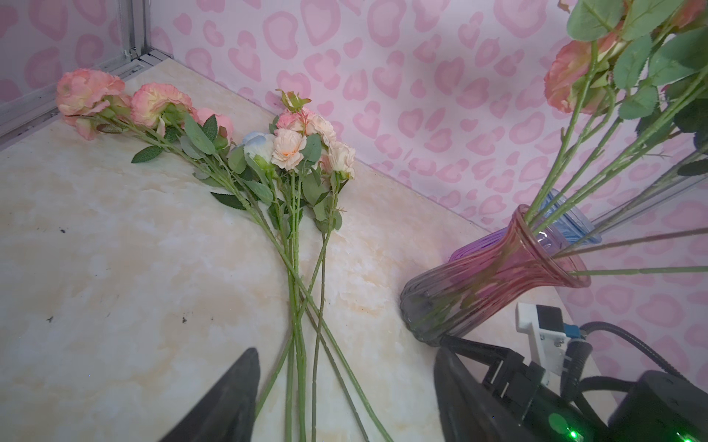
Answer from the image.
- Give me the depth of the peach-pink bloom located at (205, 112). [millimeters] A rough figure will do.
- 371 millimeters
- If I wanted my jaws lined up with the peach-pink rose located at (153, 95), how far would I slide sideways? [millimeters] A rough figure will do.
- left 245 millimeters
- How far sideways must you move the gripper to be aligned with the peach-pink bloom located at (205, 112)? [millimeters] A rough figure will do.
- left 204 millimeters
- What's the image-vertical offset of the peach-pink rose located at (153, 95) from the gripper's line in the wrist camera? [millimeters] A rough figure will do.
- up 79 millimeters
- How far forward must the end effector still travel before its fingertips come level with the pink vase located at (451, 298)? [millimeters] A rough figure will do.
- 189 millimeters
- How far should the end effector advance along its axis to be level with the peach-pink rose located at (153, 95)? [millimeters] A rough figure will do.
- 299 millimeters
